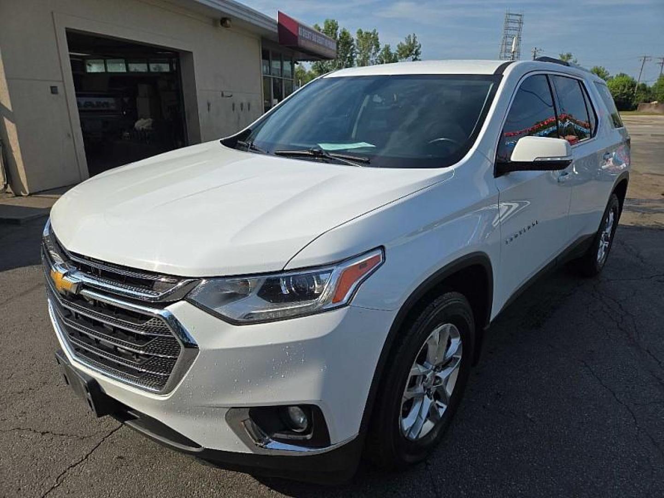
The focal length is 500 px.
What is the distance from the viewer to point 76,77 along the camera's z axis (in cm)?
1748

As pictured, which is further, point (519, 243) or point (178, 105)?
point (178, 105)

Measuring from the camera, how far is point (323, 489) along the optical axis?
2.25m

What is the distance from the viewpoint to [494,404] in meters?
2.90

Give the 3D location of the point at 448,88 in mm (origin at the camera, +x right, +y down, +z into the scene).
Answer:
(708, -974, 3012)

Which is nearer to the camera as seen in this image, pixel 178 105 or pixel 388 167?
pixel 388 167

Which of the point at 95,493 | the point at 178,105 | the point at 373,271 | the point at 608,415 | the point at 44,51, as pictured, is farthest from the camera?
the point at 178,105

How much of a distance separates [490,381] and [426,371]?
3.50ft

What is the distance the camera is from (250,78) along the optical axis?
16422 mm

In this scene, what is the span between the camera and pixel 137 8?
35.1 ft

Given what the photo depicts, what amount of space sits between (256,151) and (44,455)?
6.48 ft

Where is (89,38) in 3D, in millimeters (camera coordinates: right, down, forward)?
(-6238, -5420, 12734)

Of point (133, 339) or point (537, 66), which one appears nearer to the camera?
point (133, 339)

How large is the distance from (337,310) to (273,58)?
62.2 ft

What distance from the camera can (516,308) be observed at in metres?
4.25

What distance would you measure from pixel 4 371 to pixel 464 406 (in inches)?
113

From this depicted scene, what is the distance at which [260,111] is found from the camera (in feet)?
57.2

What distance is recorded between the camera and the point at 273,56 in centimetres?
1898

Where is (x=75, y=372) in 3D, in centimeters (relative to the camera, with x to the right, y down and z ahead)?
(-107, 52, 206)

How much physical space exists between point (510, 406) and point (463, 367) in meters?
0.53

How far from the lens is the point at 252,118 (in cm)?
1694

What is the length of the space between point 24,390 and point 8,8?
7.49m

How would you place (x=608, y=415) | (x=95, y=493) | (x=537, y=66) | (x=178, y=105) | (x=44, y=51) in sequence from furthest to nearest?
(x=178, y=105) → (x=44, y=51) → (x=537, y=66) → (x=608, y=415) → (x=95, y=493)
